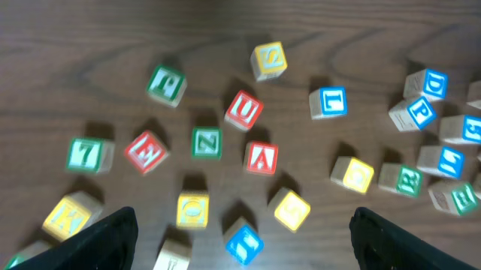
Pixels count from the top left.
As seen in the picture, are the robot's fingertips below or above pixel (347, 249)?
above
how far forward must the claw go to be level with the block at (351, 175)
14.9 cm
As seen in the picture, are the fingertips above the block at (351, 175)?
no
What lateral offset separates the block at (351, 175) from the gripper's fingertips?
right 11.9 cm
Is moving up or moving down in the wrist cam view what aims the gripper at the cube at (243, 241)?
down
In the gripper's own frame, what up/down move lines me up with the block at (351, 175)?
down 8.4 cm
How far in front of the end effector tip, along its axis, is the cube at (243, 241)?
10.2 cm
